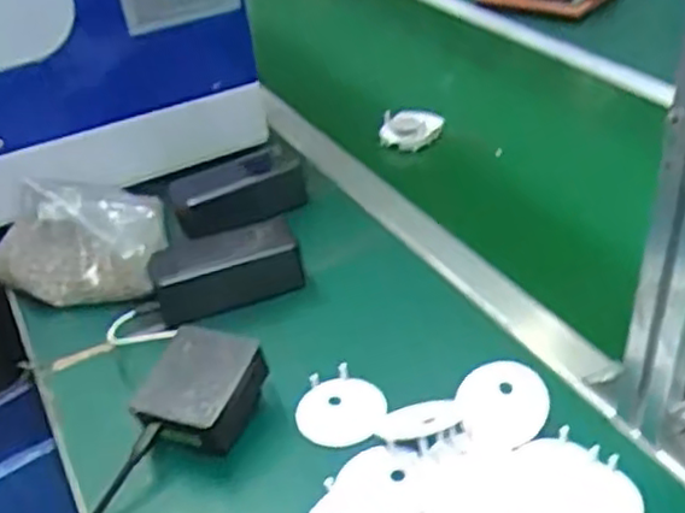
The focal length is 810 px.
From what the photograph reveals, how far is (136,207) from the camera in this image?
67.1cm

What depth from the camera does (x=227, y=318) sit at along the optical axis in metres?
0.682

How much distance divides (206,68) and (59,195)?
239 millimetres

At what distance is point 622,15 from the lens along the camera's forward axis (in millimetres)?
1200

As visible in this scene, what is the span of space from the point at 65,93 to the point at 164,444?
0.623m

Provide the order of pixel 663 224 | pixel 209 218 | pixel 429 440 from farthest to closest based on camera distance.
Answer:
1. pixel 209 218
2. pixel 429 440
3. pixel 663 224

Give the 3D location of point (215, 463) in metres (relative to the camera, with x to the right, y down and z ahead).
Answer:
(-0.088, 0.143, 0.563)

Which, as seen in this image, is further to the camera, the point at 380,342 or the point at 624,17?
the point at 624,17

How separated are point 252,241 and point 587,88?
994 mm

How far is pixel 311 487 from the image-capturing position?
0.523m

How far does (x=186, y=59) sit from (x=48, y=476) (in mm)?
435

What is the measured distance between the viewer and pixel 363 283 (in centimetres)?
68.5

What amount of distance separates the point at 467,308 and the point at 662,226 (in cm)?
24.4

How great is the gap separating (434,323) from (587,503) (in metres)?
0.227

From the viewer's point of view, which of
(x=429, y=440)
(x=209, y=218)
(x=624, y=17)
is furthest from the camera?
(x=624, y=17)

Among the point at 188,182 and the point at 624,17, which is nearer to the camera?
the point at 188,182

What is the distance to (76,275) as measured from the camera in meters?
0.697

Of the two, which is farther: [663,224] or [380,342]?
[380,342]

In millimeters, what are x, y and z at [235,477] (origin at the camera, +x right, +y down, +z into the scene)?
(-72, 151, 551)

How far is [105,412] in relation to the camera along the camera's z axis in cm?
63.7

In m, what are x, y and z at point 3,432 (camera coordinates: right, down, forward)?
(-0.468, 0.244, 1.130)

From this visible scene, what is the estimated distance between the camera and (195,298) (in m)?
0.661

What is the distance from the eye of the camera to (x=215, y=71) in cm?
85.6
